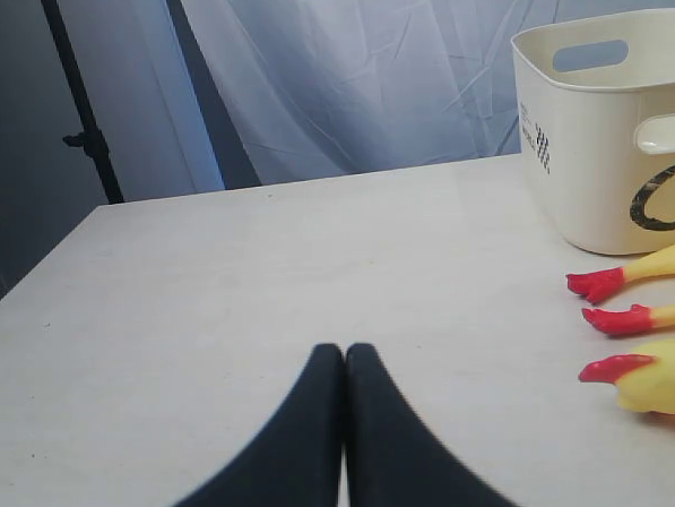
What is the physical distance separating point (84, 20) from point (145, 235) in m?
0.558

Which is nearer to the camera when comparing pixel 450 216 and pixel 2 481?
pixel 2 481

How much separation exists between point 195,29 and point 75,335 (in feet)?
1.865

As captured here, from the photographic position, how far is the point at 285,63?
84.9 cm

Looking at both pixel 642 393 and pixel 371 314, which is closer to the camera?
pixel 642 393

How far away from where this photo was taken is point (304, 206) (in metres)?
0.642

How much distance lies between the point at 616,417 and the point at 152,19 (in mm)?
921

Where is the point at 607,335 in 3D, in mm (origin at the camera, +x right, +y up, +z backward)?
(185, -56, -385)

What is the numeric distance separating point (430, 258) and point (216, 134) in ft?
2.096

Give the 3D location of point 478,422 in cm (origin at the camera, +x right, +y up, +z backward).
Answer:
(8.6, -10.2, -34.3)

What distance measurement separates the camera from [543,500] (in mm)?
295

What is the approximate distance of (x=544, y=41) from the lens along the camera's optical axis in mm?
578

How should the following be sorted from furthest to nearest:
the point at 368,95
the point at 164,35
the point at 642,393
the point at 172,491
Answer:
the point at 164,35
the point at 368,95
the point at 172,491
the point at 642,393

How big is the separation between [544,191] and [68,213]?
973 mm

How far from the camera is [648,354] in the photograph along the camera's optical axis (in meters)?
0.306

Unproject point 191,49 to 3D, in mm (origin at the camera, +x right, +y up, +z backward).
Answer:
(-244, 341, -926)

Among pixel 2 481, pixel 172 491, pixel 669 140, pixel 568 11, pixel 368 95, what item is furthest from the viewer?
pixel 368 95

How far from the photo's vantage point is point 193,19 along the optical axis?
866 millimetres

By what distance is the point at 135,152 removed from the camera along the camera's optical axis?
1.124 m

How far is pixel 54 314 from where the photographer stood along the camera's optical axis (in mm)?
536

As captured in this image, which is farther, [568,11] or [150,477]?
[568,11]

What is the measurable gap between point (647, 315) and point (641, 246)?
0.086 metres

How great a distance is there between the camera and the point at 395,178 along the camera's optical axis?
2.183ft
